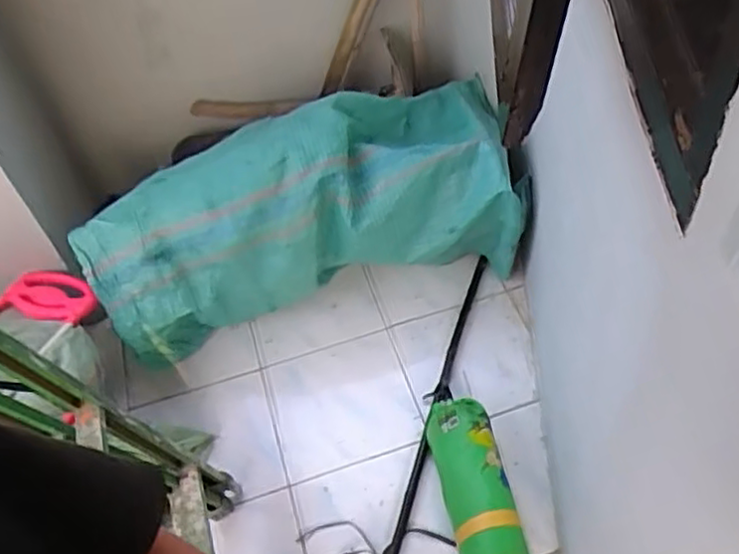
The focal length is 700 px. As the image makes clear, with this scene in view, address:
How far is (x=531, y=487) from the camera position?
1288mm

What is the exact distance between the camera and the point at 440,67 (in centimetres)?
213.5

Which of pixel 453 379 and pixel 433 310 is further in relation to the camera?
pixel 433 310

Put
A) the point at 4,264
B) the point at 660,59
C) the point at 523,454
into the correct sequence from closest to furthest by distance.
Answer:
the point at 660,59
the point at 523,454
the point at 4,264

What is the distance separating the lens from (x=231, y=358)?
5.138 ft

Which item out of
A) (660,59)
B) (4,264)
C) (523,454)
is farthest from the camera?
(4,264)

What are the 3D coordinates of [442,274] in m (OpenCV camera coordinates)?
(0.175, -0.007, 1.681)

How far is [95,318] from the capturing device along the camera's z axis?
169.9 centimetres

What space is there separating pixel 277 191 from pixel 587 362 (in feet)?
2.335

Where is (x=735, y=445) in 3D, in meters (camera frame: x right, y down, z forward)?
(0.593, 0.272, 1.094)

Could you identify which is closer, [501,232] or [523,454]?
[523,454]

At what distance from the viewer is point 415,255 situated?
157.2 cm

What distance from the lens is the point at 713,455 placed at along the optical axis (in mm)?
1113

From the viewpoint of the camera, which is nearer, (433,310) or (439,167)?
(439,167)

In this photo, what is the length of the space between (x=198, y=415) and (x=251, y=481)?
20.2cm

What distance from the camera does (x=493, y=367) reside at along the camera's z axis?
1.488 meters

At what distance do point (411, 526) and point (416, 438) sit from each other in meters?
0.187

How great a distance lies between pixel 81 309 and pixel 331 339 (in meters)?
0.537

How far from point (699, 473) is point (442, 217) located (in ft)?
2.311

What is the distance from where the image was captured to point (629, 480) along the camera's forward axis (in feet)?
3.933

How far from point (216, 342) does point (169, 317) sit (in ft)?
0.412

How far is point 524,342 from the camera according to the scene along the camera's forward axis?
155.0cm

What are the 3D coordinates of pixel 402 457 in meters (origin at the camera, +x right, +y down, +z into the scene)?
(0.066, 0.363, 1.391)
